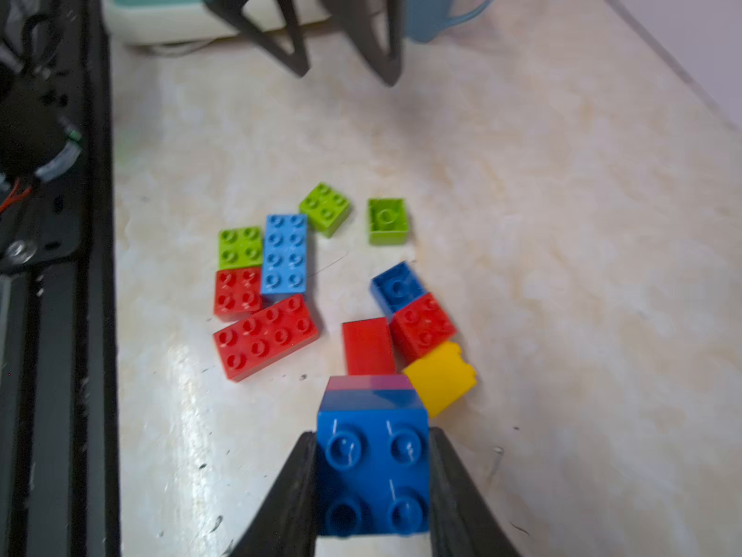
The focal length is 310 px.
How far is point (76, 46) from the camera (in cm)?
31.5
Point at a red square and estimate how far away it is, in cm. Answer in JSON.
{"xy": [367, 340], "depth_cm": 21.0}
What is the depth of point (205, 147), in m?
0.292
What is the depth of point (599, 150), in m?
0.351
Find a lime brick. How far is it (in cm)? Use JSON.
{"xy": [327, 207], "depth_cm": 25.5}
